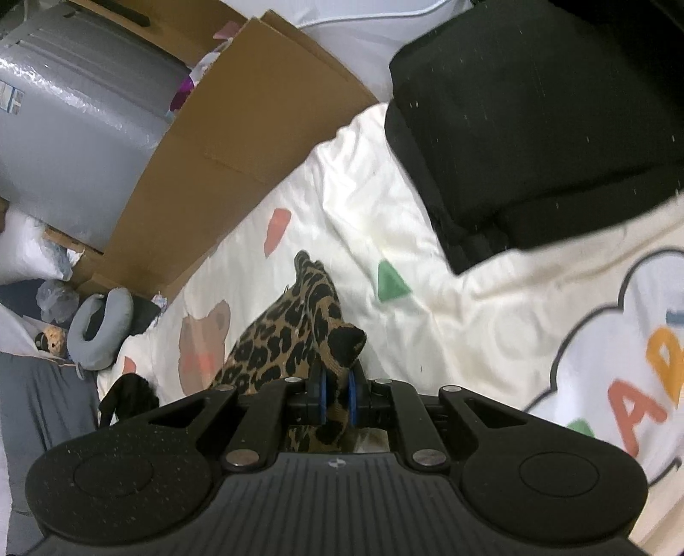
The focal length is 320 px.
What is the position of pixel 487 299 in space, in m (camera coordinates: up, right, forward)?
(-0.004, 0.092, 0.189)

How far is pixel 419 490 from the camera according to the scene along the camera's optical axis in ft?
0.159

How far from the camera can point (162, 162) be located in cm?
44.0

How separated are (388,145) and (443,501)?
12.70 inches

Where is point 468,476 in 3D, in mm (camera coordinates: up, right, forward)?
(-35, 24, 50)

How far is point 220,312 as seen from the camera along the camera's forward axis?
467mm

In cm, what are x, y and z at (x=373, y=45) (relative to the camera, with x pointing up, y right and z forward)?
(29.7, 3.7, 29.8)

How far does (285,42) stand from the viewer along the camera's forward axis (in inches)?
10.76

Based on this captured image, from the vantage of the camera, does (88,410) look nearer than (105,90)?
No

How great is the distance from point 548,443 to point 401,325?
6.76 inches

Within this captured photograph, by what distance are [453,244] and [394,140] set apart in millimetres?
138

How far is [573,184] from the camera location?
0.143 metres

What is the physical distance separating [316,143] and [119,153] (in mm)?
416

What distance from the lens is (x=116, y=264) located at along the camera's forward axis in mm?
707

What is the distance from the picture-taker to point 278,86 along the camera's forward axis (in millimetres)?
332

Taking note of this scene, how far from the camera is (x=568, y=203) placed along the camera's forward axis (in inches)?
5.80

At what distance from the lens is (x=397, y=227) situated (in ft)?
0.876

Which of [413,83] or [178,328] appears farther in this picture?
[178,328]

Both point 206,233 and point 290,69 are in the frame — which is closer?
point 290,69

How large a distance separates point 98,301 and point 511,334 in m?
1.054

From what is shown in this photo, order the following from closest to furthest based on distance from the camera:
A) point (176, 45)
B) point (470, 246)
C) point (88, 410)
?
point (470, 246), point (176, 45), point (88, 410)

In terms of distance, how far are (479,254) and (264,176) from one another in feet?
1.292

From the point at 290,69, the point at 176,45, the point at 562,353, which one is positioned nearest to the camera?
the point at 562,353
